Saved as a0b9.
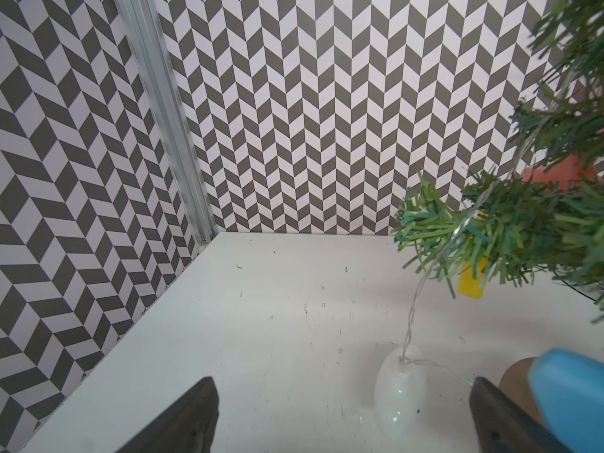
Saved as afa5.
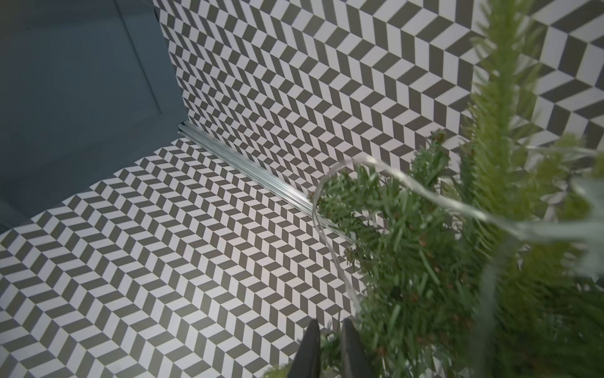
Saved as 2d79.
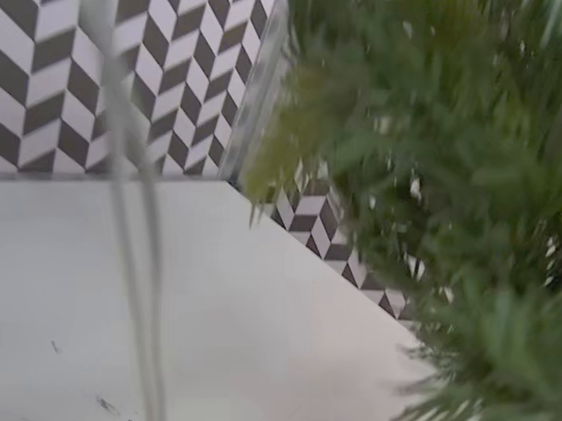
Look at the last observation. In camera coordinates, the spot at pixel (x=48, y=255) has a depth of 368mm.
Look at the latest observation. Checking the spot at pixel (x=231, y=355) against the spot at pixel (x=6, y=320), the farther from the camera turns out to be the spot at pixel (x=231, y=355).
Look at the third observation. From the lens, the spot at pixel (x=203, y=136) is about 569mm away.
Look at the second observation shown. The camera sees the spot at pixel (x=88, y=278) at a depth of 364mm.
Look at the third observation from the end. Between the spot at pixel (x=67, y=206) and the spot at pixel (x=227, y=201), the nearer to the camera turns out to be the spot at pixel (x=67, y=206).
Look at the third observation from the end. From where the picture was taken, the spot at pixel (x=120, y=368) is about 282mm away.
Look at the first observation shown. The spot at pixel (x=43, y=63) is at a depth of 294mm.
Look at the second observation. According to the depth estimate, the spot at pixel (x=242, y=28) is 364mm from the camera.
